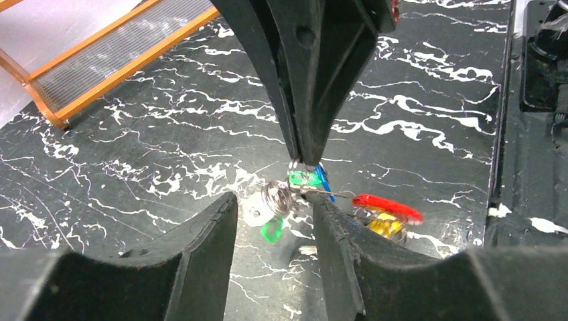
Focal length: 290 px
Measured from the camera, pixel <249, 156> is 35 centimeters away.
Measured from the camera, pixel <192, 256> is 7 centimeters away.
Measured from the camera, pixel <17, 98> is 51 centimeters away.
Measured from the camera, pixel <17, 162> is 43 centimeters away.
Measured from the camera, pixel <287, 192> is 18 centimeters away.
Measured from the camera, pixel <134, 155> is 39 centimeters away.
